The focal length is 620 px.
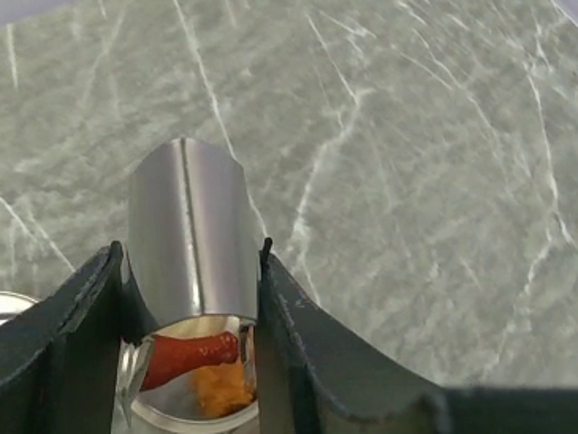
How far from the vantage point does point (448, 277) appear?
476 millimetres

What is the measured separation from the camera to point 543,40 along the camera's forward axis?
605 mm

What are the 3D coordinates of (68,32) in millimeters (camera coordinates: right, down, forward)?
(-181, -152, 488)

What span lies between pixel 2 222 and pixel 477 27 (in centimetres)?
45.3

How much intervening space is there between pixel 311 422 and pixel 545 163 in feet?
1.716

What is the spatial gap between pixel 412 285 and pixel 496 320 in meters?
0.065

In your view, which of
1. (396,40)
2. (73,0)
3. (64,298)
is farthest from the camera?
(396,40)

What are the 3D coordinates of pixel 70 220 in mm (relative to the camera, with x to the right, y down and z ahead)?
(-154, 3, 424)

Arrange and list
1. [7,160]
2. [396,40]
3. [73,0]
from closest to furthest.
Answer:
[7,160], [73,0], [396,40]

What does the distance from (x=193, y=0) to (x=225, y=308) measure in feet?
1.513

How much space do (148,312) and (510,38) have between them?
557 mm

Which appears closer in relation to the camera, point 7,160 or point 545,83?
point 7,160

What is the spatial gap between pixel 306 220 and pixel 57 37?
0.823ft

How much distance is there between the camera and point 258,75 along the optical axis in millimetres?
513

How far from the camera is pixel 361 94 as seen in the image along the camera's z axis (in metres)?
0.529

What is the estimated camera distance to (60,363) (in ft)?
0.275

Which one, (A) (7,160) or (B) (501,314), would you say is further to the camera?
(B) (501,314)

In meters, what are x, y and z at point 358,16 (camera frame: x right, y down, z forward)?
(0.062, -0.182, 0.565)

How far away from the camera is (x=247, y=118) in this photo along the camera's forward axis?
0.493 meters

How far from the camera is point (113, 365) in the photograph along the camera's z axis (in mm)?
123

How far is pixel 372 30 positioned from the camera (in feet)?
1.845

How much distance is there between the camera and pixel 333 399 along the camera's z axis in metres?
0.065

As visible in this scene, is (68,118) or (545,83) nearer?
(68,118)
